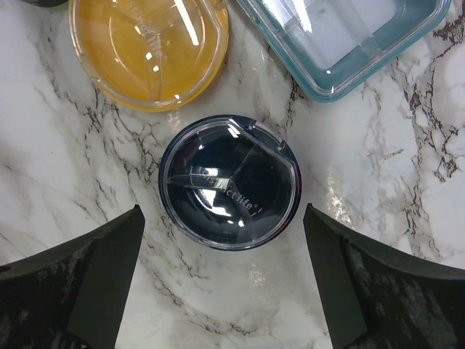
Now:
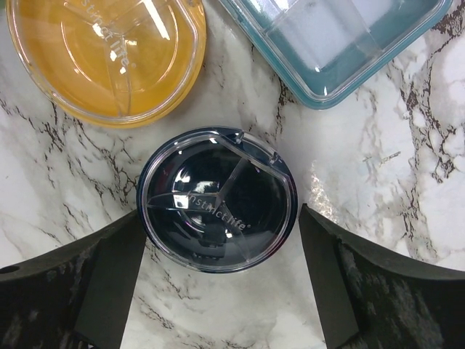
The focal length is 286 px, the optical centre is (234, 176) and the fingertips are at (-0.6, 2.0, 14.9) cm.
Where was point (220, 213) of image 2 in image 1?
[231, 191]
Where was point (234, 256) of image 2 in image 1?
[242, 235]
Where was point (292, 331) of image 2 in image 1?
[294, 319]
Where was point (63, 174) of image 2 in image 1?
[98, 153]
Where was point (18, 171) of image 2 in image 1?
[61, 148]
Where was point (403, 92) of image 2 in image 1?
[406, 93]
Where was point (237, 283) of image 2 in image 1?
[244, 266]
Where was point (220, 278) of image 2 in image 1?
[228, 259]
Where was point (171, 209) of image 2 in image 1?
[187, 187]
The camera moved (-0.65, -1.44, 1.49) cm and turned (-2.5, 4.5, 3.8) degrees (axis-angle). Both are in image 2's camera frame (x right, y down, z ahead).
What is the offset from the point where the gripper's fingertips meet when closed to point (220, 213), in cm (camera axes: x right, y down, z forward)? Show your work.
Match in image 1: (231, 191)
Lens distortion: small
Corrected for the turn = (231, 191) rotated by (2.5, -4.5, -3.8) degrees = (209, 179)
Parallax in y = 179 - 213 = -34 px
Pixels from centre = 179 - 176 = 3 px
Depth = (focal length * move down - pixels from centre * move ahead) / parallax = (286 * (-1.44) - 3 * 1.49) / (-34) = (-411.84 - 4.47) / (-34) = -416.31 / (-34) = 12.2 cm
Right of the camera = (x - centre x) * depth / focal length = (220 - 234) * 12.2 / 286 = -0.6 cm
Down from the camera = (y - centre y) * depth / focal length = (213 - 176) * 12.2 / 286 = 1.6 cm
Offset = (right, down, depth) - fingertips = (-0.6, 1.6, 12.2) - (-0.6, 2.0, 14.9) = (0.0, -0.4, -2.7) cm
Would closing now pinch that exact spot? no
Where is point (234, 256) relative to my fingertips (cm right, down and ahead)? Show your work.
Match in image 1: (242, 235)
Lens distortion: small
Corrected for the turn = (242, 235) rotated by (2.5, -4.5, -3.8) degrees = (223, 222)
Parallax in y = 222 - 256 = -34 px
Pixels from centre = 222 - 176 = 46 px
Depth = (focal length * move down - pixels from centre * move ahead) / parallax = (286 * (-1.44) - 46 * 1.49) / (-34) = (-411.84 - 68.54) / (-34) = -480.38 / (-34) = 14.1 cm
Right of the camera = (x - centre x) * depth / focal length = (234 - 234) * 14.1 / 286 = 0.0 cm
Down from the camera = (y - centre y) * depth / focal length = (256 - 176) * 14.1 / 286 = 3.9 cm
Offset = (right, down, depth) - fingertips = (0.0, 3.9, 14.1) - (-0.6, 2.0, 14.9) = (0.6, 1.9, -0.8) cm
Would closing now pinch that exact spot? yes
